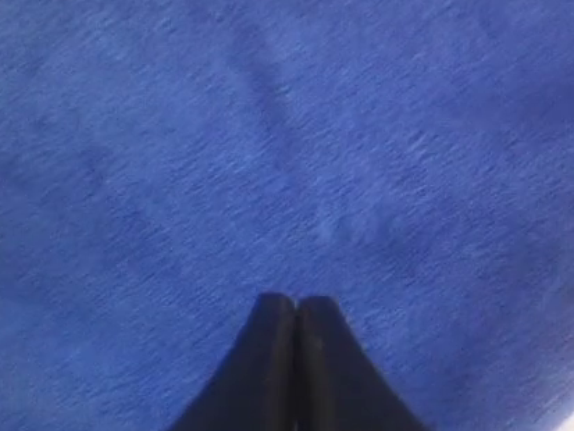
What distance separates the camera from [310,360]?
9.5cm

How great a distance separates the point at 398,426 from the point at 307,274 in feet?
0.307

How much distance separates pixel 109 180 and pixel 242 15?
5.3 centimetres

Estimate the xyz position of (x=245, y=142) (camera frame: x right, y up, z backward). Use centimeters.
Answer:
(-1.0, 1.8, -17.1)

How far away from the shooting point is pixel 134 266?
0.172 meters

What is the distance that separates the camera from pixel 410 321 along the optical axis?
0.174 metres

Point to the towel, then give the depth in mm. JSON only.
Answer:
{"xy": [268, 71], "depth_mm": 171}

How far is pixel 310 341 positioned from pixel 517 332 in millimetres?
93

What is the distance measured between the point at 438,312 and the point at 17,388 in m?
0.105

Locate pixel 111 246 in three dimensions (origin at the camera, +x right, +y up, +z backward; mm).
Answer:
(-43, -8, -172)

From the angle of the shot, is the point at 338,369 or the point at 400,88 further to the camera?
the point at 400,88

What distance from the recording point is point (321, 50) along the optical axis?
0.171 m

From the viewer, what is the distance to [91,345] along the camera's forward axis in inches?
6.78

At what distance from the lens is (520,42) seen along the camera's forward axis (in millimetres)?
172

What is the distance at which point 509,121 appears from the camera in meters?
0.172

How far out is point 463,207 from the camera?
0.173 m
